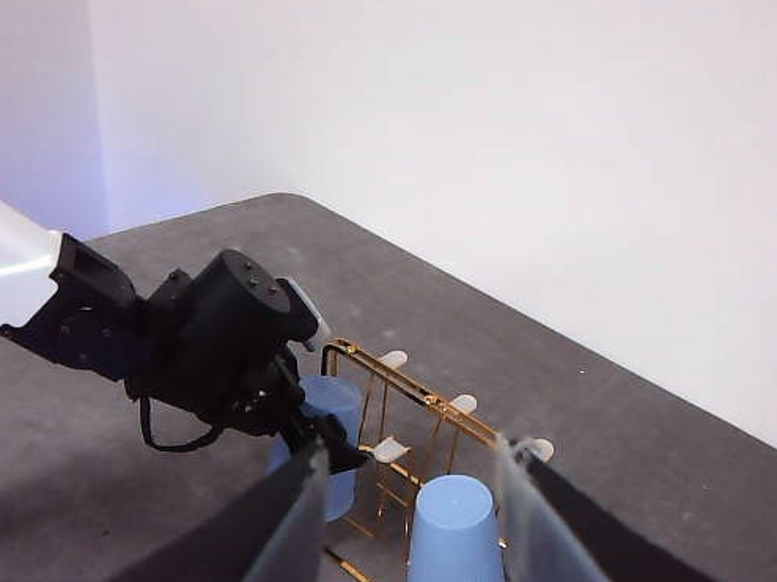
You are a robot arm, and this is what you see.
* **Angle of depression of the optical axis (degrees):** 32
